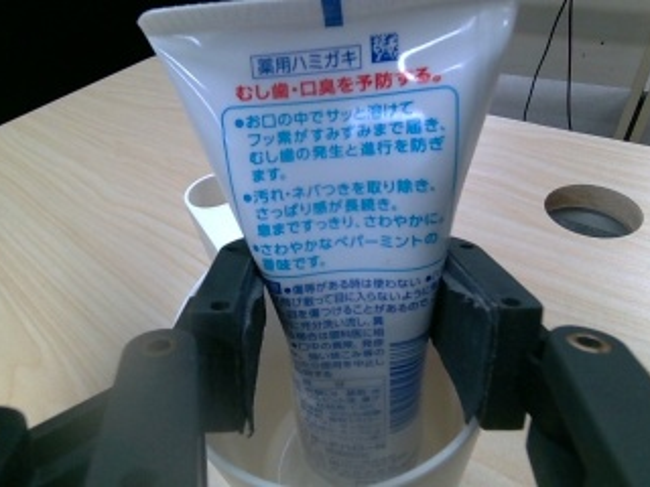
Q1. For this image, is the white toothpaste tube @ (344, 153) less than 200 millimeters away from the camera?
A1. Yes

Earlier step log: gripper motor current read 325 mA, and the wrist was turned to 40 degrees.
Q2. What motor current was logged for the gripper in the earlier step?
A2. The gripper motor current was logged as 325 mA.

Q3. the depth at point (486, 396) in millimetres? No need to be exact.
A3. 76 millimeters

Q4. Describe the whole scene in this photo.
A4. A white toothpaste tube with blue and red Japanese text stands in a white cup, between the dark fingers of a gripper. The cup is on a light wood-grain table that has a round hole in it. Dark cables hang against a pale surface in the background.

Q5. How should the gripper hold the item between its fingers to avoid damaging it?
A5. Grip it gently but steadily, since squeezing a soft tube too hard could force out its contents.

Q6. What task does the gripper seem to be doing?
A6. Moving a toothpaste tube into or out of a cup

